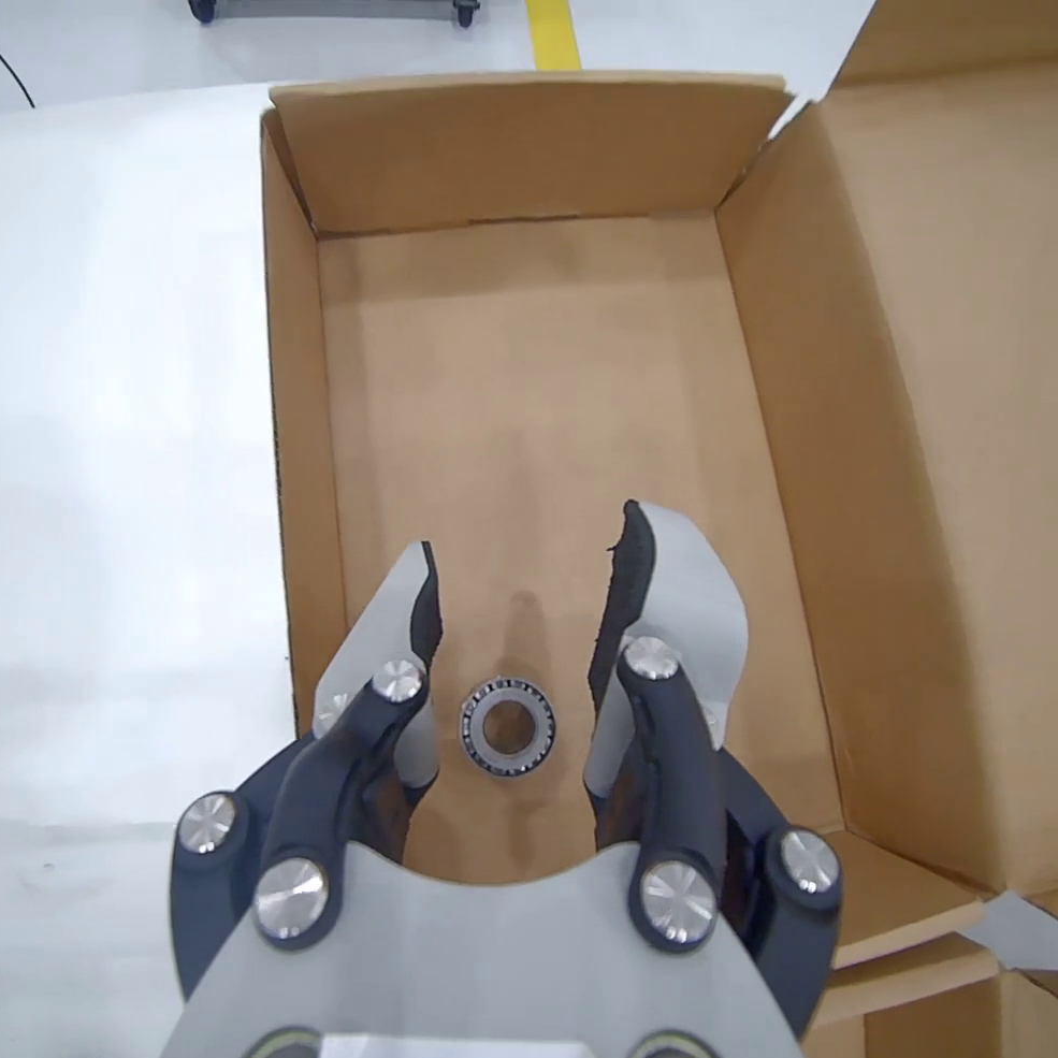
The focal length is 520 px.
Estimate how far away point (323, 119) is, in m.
0.18
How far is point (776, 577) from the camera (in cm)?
22.3
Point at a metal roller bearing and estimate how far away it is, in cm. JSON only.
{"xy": [508, 719], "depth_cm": 20.4}
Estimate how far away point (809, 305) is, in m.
0.20
